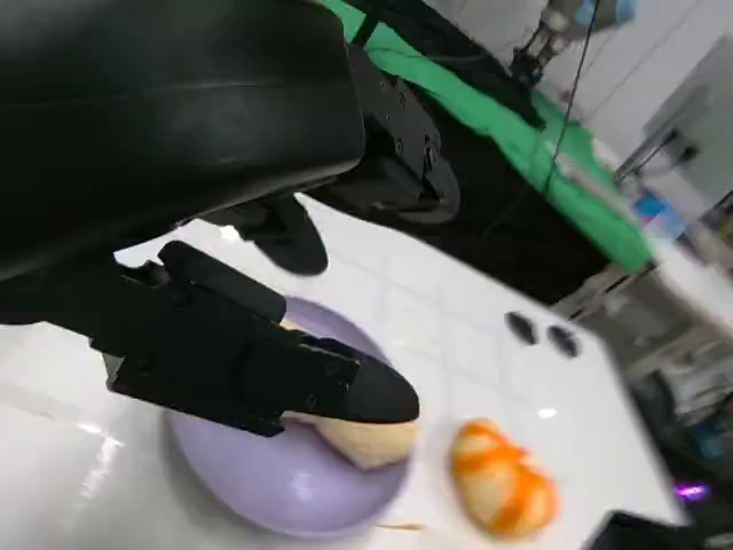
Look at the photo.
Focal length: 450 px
From the camera, how far is point (625, 49)?
A) 0.831m B) 3.278m C) 1.650m
Answer:
C)
Could you work out the distance between point (625, 49) and point (77, 518)?
A) 2.035m B) 4.367m C) 0.948m
Answer:
A)
Please identify which of point (474, 448) and point (549, 79) is nearest the camera.
A) point (474, 448) B) point (549, 79)
Answer:
A)
Which one is deeper in the image, point (674, 126) or point (474, 262)?
A) point (474, 262) B) point (674, 126)
Answer:
B)
Now find how far point (474, 448) is from point (474, 262).
A) 0.630m B) 1.008m
Answer:
A)
Of point (77, 518) and point (403, 69), which lies nearer to the camera?
A) point (77, 518) B) point (403, 69)
Answer:
A)
